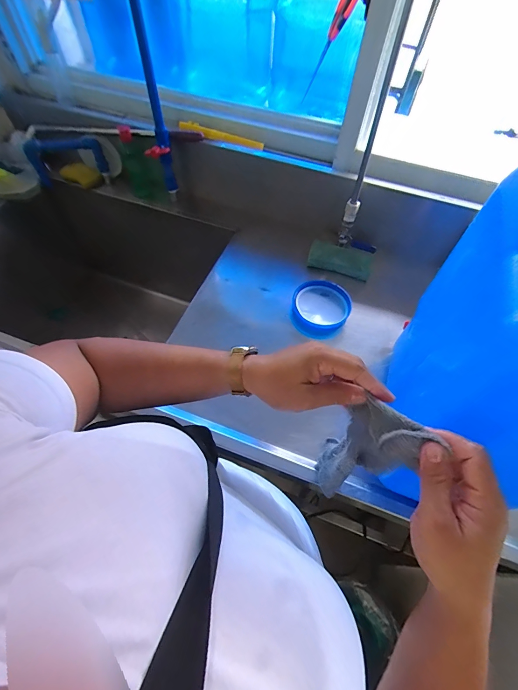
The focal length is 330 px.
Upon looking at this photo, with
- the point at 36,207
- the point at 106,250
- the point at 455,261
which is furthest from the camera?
the point at 106,250

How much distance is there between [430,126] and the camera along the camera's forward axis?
1.842 m

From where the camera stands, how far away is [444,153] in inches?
70.53

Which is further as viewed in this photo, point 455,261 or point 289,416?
point 289,416

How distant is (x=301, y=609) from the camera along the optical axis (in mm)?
210

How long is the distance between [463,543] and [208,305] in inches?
23.31

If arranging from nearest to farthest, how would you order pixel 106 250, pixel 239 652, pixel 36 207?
pixel 239 652 → pixel 36 207 → pixel 106 250

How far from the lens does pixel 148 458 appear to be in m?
0.241

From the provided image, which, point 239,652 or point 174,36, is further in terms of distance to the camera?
point 174,36

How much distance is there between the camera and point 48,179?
880mm

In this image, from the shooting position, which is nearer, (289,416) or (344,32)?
(289,416)

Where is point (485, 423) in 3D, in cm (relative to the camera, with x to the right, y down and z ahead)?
(20.2, 7.0, 29.7)

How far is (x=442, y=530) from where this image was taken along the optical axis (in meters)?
0.250

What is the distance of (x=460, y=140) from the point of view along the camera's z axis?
1.897 m

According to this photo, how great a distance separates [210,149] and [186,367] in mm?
644

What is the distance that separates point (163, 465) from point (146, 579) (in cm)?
7.3

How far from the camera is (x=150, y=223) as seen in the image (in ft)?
3.737

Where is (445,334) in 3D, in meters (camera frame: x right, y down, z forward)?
(0.222, -0.013, 0.397)

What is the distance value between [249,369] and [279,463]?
27.3cm

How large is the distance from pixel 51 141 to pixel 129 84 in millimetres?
242

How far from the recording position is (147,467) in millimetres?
234

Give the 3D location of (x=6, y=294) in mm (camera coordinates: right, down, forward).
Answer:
(-914, -183, 1207)

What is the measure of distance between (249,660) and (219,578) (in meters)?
0.043
